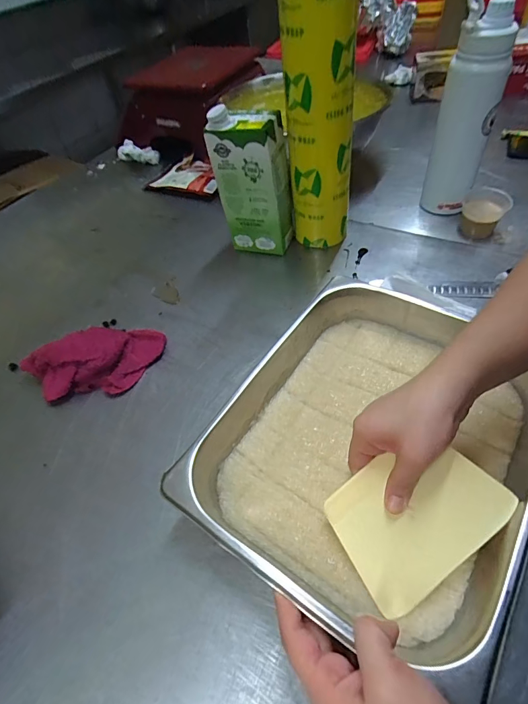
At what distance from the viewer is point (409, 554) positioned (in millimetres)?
296

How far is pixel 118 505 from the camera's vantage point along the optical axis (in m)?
0.397

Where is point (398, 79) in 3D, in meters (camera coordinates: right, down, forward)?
(0.419, -0.847, 1.156)

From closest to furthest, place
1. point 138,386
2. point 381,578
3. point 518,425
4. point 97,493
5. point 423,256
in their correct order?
point 381,578, point 518,425, point 97,493, point 138,386, point 423,256

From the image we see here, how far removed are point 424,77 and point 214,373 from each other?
3.609ft

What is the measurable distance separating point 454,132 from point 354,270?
0.320m

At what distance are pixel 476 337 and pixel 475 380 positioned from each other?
32 mm

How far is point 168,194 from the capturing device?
2.568 ft

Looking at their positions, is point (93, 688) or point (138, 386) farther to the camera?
point (138, 386)

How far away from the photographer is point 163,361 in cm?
50.8

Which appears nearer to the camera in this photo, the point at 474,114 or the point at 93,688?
the point at 93,688

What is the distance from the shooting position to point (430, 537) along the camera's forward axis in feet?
0.974

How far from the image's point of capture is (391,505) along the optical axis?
30.5 cm

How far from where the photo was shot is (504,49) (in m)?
0.493

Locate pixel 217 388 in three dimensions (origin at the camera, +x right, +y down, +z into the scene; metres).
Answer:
(-0.057, 0.045, 0.467)

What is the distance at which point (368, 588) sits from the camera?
29.4 centimetres

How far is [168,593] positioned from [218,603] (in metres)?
0.047

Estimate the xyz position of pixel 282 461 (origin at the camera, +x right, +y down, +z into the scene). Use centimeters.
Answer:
(1.8, 10.8, 37.3)

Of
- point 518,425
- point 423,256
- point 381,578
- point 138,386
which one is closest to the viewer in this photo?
point 381,578

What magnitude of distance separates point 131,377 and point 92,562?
0.212 m

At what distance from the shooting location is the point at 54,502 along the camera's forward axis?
16.03 inches

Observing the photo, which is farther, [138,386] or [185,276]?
[185,276]

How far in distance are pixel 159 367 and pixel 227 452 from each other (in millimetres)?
182
